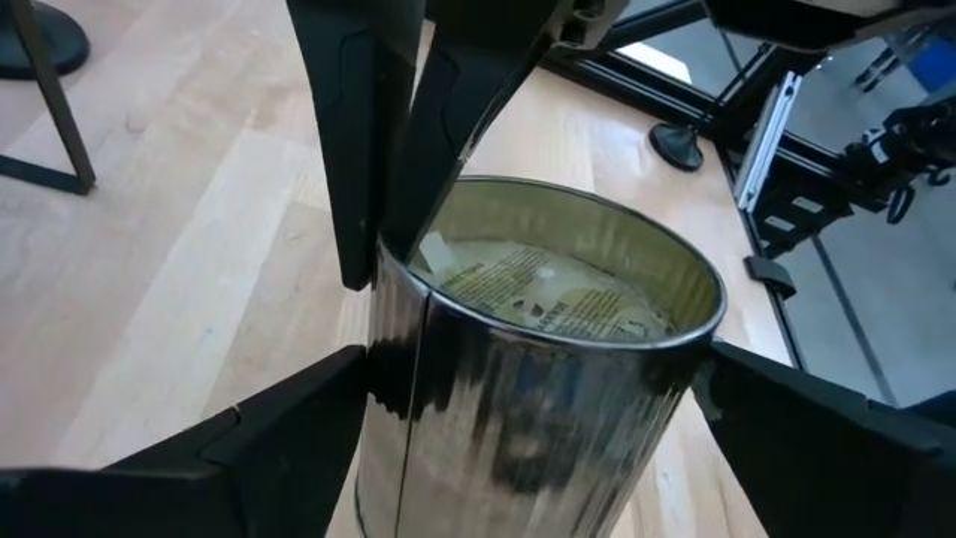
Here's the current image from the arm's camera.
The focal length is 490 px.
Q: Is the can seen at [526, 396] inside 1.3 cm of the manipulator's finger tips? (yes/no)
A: no
